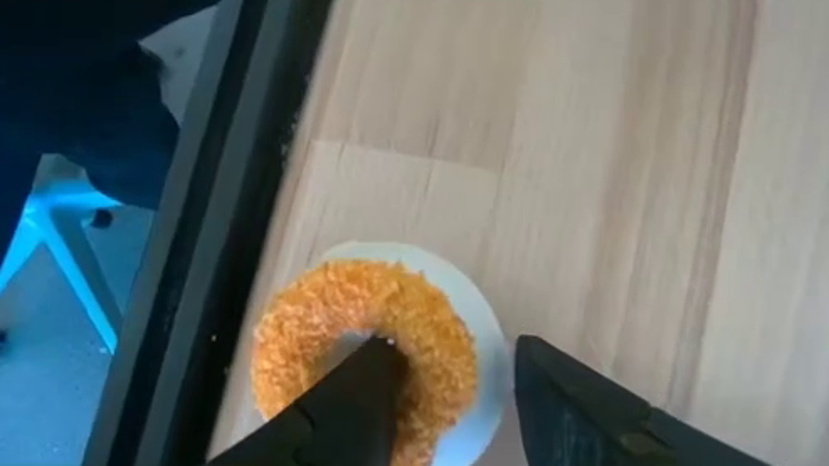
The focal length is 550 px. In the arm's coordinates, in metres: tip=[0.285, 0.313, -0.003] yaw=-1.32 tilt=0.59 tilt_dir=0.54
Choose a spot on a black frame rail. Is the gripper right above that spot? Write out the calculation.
Black frame rail: at (217, 227)
Spot straight below the gripper: (463, 368)
Error right in the picture ≈ -0.057 m
Error up in the picture ≈ 0.032 m
Picture right, in the arm's axes = (cos(yaw), sin(yaw)) = (cos(-1.32), sin(-1.32)) = (0.248, -0.969)
Picture up, in the arm's axes = (-sin(yaw), cos(yaw)) = (0.969, 0.248)
Move = error right · picture right + error up · picture up = -0.057 · (0.248, -0.969) + 0.032 · (0.969, 0.248) = (0.017, 0.063) m
Target = tip + move = (0.285, 0.313) + (0.017, 0.063) = (0.302, 0.376) m
Length of the move = √(0.017² + 0.063²) = 0.065 m
Lined up (within 0.02 m)? 0.065 ≥ 0.02, so no
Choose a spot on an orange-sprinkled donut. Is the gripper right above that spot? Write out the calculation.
Orange-sprinkled donut: at (436, 349)
Spot straight below the gripper: (463, 368)
Error right in the picture ≈ -0.002 m
Error up in the picture ≈ 0.003 m
Picture right, in the arm's axes = (cos(yaw), sin(yaw)) = (cos(-1.32), sin(-1.32)) = (0.248, -0.969)
Picture up, in the arm's axes = (-sin(yaw), cos(yaw)) = (0.969, 0.248)
Move = error right · picture right + error up · picture up = -0.002 · (0.248, -0.969) + 0.003 · (0.969, 0.248) = (0.002, 0.003) m
Target = tip + move = (0.285, 0.313) + (0.002, 0.003) = (0.287, 0.316) m
Length of the move = √(0.002² + 0.003²) = 0.004 m
Lined up (within 0.02 m)? 0.004 < 0.02, so yes
